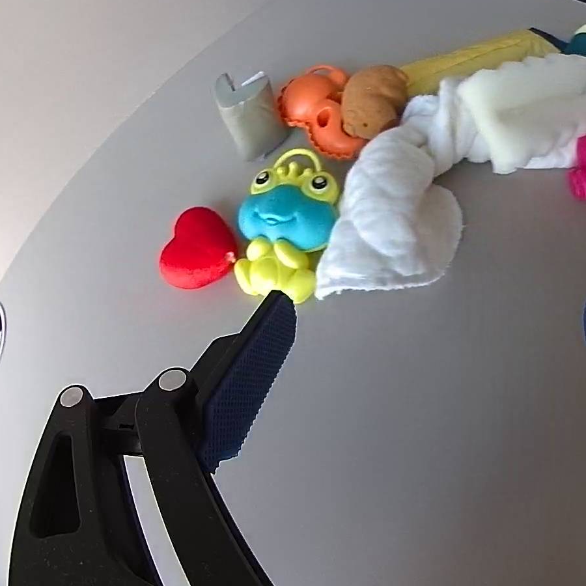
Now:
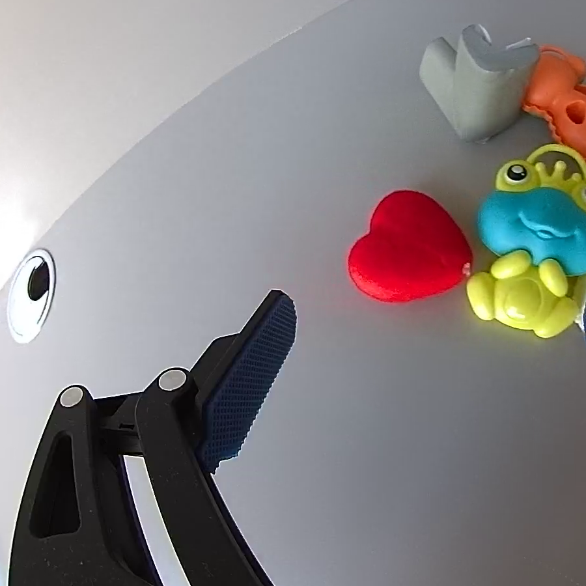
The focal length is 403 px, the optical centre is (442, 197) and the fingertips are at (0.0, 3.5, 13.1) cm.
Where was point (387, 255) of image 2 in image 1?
[182, 256]
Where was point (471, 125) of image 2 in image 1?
[243, 149]
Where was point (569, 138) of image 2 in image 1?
[319, 140]
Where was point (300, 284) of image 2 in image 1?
[137, 287]
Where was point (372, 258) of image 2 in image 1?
[173, 259]
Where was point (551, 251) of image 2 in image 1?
[279, 233]
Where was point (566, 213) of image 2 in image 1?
[290, 202]
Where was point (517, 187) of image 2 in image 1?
[261, 189]
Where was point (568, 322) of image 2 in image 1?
[310, 290]
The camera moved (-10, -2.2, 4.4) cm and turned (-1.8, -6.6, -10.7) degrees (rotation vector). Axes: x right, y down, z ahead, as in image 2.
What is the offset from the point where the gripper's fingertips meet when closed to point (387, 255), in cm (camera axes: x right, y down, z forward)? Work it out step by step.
Match in image 1: (182, 256)
Lens distortion: too large to triangulate
Depth by eye ~ 14.9 cm
Right of the camera = (x - centre x) * depth / focal length = (387 - 442) * 14.9 / 403 = -2.0 cm
Down from the camera = (y - centre y) * depth / focal length = (255 - 197) * 14.9 / 403 = 2.1 cm
From the fingertips = (right, down, depth) - fingertips = (-2.0, 2.1, 14.9) - (0.0, 3.5, 13.1) = (-2.0, -1.4, 1.8) cm
Would closing now pinch that exact spot? no
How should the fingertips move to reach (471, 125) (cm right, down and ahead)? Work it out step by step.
Match in image 1: (243, 149)
Lens distortion: too large to triangulate
Depth by eye ~ 19.0 cm
Right of the camera = (x - centre x) * depth / focal length = (471 - 442) * 19.0 / 403 = 1.4 cm
Down from the camera = (y - centre y) * depth / focal length = (125 - 197) * 19.0 / 403 = -3.4 cm
From the fingertips = (right, down, depth) - fingertips = (1.4, -3.4, 19.0) - (0.0, 3.5, 13.1) = (1.4, -6.9, 5.9) cm
Would closing now pinch that exact spot? no
